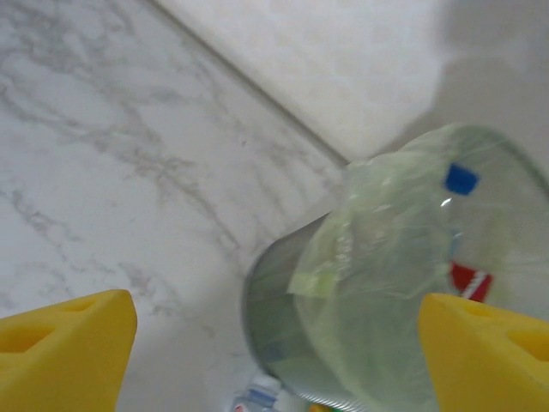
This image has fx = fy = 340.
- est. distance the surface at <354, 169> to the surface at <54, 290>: 30.1 centimetres
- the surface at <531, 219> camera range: 34.0 centimetres
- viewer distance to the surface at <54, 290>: 31.9 centimetres
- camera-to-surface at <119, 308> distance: 8.7 centimetres
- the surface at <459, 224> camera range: 38.3 centimetres
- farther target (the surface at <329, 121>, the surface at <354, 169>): The surface at <329, 121>
